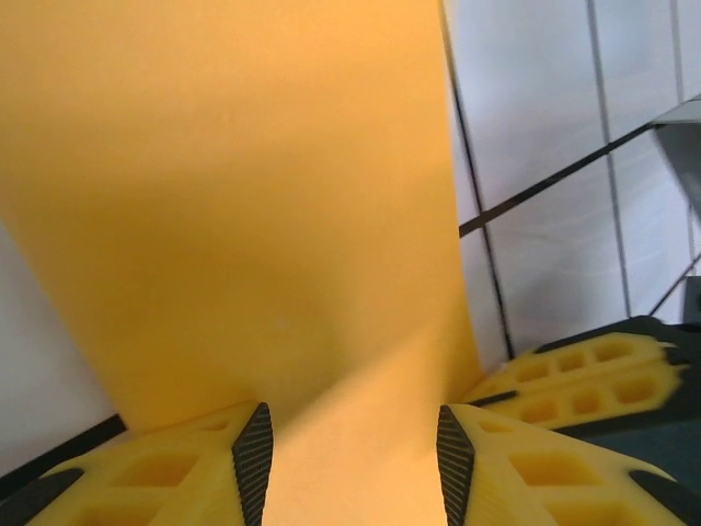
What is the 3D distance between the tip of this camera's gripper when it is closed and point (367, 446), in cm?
3.1

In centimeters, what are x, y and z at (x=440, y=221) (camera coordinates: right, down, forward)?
(2.9, -1.3, 13.4)

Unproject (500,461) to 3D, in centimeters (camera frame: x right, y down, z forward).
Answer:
(2.3, 3.0, 6.5)

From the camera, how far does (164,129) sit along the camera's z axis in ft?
0.278

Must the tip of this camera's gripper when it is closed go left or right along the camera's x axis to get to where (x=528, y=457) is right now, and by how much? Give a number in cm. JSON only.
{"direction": "right", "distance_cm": 2.7}

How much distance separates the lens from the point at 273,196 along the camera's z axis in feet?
0.324

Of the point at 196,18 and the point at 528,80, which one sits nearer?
the point at 196,18

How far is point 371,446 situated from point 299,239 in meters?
0.062

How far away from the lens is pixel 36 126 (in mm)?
73

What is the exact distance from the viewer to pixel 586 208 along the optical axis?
190 millimetres

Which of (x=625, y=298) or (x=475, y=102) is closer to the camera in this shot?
(x=475, y=102)

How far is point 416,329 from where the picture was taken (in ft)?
0.425

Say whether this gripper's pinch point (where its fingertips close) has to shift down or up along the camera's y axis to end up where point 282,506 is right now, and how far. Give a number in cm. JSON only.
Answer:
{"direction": "down", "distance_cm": 2.5}

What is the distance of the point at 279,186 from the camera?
10.0 centimetres

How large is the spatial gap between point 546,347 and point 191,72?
0.134m

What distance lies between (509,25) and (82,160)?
0.143 m

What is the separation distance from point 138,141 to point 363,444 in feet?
0.305

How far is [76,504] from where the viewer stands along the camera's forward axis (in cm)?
5.5

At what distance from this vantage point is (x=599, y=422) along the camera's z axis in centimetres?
10.5

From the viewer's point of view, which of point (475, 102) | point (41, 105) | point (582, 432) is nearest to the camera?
point (41, 105)

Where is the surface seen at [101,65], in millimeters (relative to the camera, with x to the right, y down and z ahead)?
(-45, -36, 78)

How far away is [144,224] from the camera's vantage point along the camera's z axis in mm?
83

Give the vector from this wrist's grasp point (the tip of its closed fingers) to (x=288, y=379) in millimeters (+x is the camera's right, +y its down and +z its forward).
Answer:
(-16, -7, 10)

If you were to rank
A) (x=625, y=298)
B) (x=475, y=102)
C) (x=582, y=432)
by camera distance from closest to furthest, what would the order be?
(x=582, y=432) → (x=475, y=102) → (x=625, y=298)

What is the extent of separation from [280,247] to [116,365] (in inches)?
1.62

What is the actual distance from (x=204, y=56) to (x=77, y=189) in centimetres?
3.7

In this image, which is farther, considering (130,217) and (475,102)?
(475,102)
